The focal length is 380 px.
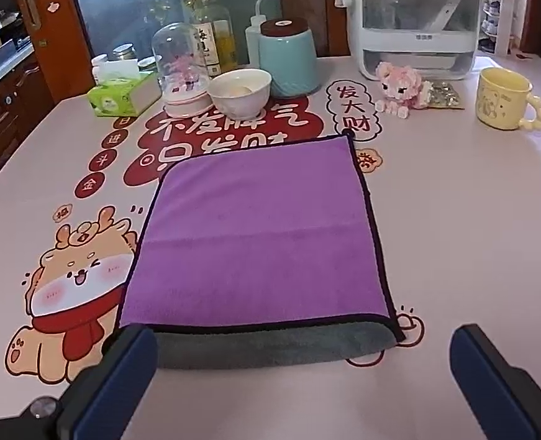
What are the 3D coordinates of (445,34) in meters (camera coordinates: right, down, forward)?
(0.320, -0.350, 0.595)

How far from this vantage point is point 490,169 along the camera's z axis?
18.85 inches

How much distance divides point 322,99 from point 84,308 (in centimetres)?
52.1

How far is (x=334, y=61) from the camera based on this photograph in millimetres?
790

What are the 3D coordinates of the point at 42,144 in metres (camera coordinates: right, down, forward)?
(-0.509, -0.164, 0.722)

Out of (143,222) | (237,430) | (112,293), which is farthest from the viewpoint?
(143,222)

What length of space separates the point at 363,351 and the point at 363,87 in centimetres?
52.8

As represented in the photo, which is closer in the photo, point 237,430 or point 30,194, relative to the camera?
point 237,430

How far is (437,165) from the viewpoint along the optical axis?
1.627 feet

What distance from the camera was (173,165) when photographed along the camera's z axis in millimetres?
569

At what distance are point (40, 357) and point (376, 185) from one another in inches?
18.57

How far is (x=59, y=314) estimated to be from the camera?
402mm

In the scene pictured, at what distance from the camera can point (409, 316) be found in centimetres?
34.7

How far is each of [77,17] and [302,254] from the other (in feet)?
2.69

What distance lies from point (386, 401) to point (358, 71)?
65.6 centimetres

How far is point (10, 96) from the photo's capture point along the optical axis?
145.8 centimetres

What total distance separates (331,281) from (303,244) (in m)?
0.06

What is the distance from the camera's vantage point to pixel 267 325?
1.121ft

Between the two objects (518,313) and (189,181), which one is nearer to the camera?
(518,313)

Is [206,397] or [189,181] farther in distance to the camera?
[189,181]

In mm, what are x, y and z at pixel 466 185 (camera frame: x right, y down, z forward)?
(262, -47, 462)

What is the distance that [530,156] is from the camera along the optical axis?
48.7 centimetres

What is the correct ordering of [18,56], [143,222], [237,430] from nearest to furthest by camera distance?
[237,430]
[143,222]
[18,56]
